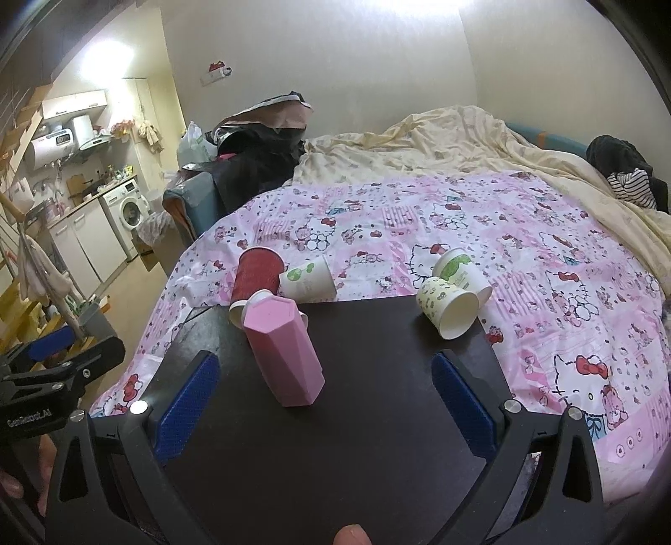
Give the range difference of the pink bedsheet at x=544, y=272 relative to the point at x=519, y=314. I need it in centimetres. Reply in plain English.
About 4.5 cm further away.
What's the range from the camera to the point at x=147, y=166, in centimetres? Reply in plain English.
It's about 234.4 cm away.
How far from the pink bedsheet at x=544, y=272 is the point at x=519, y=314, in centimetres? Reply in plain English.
About 13.6 cm apart.
